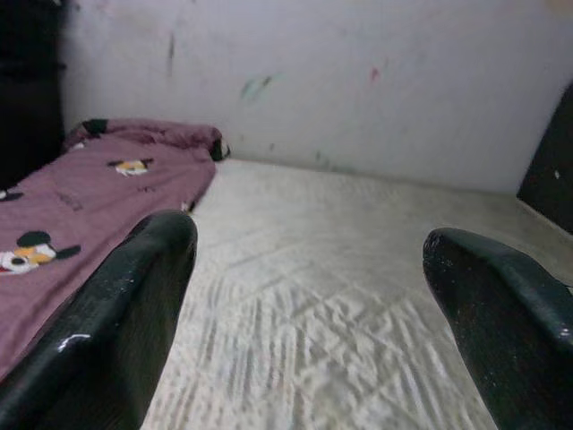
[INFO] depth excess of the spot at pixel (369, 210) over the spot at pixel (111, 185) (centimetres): 18.2
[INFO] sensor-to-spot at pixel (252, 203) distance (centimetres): 108.8
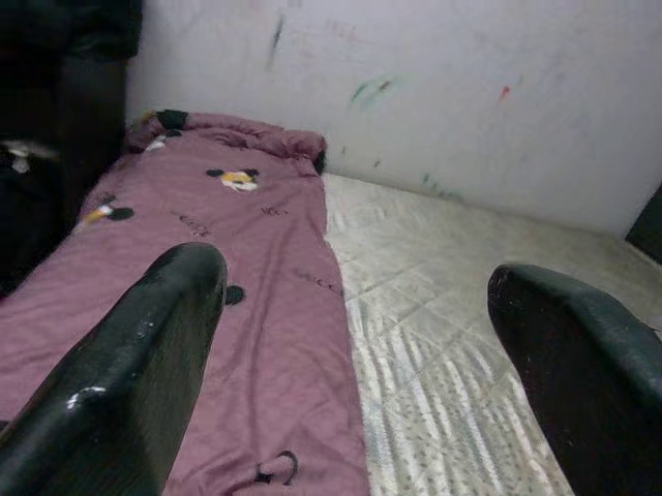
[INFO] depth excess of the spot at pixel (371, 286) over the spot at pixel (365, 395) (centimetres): 25.0
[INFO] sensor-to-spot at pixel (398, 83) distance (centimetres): 129.5
